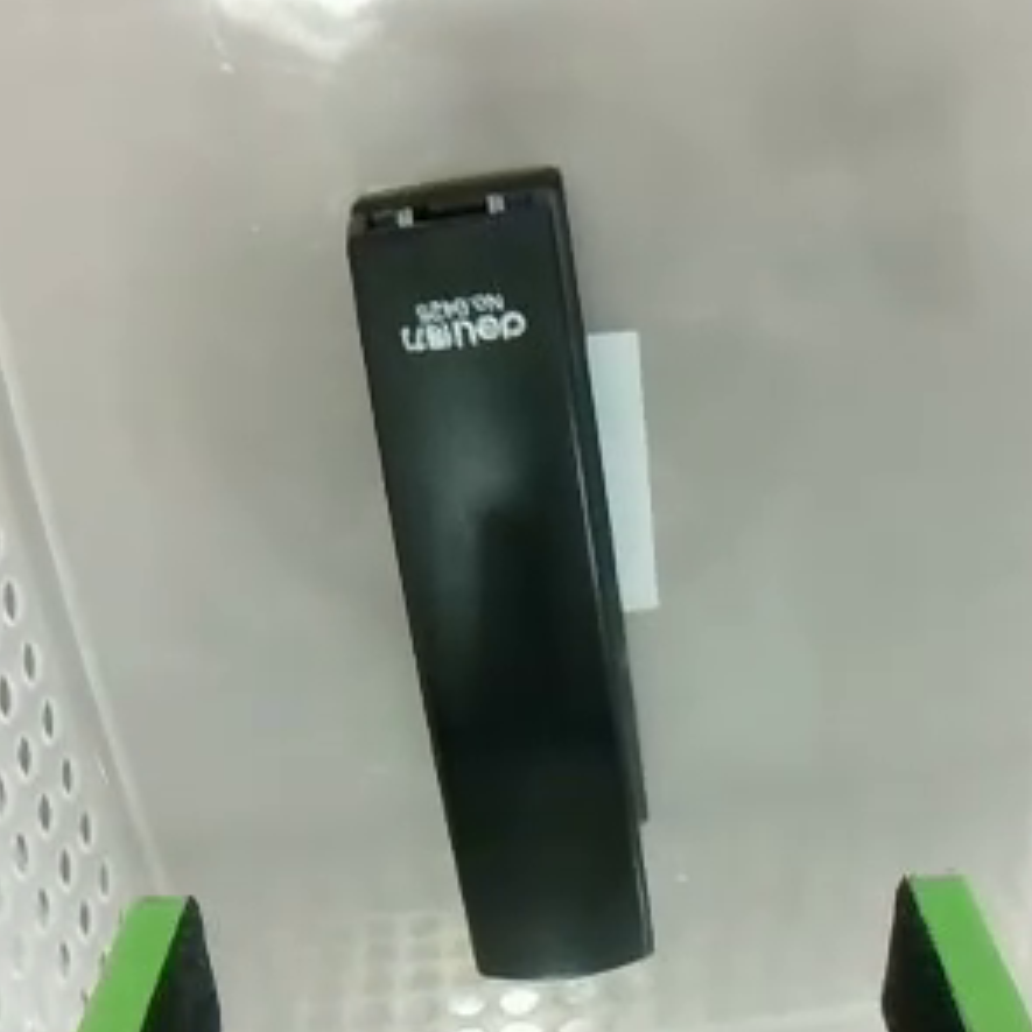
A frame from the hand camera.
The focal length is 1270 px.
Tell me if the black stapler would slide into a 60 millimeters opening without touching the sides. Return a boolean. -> True
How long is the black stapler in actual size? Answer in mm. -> Approx. 117 millimeters
